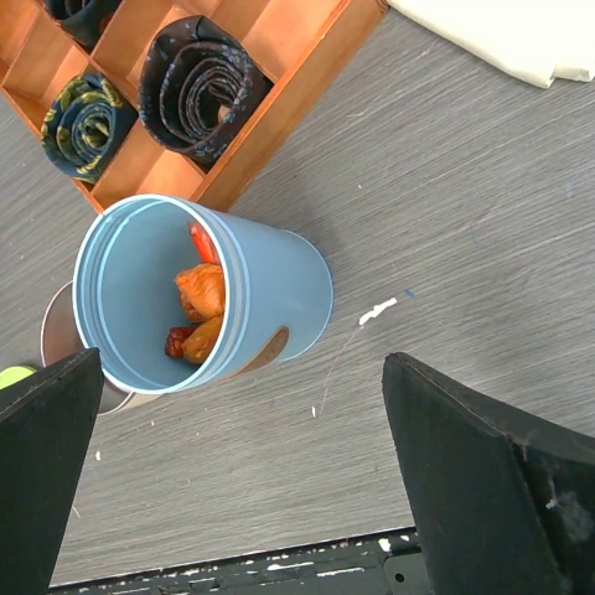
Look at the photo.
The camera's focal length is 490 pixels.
[request] Tell me the gap between the fingertips and the cream cloth seen at [542, 42]. Use millimeters. Reply in plain English.
[reply] Something like 282 mm.
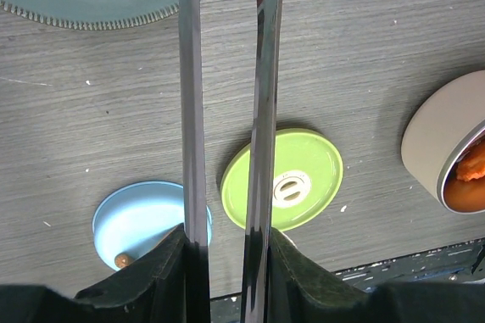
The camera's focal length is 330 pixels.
[request] Tell me the gap between the fingertips and the teal plate seen at [75, 8]. Use millimeters. Reply in plain English.
[reply] Something like 147 mm.
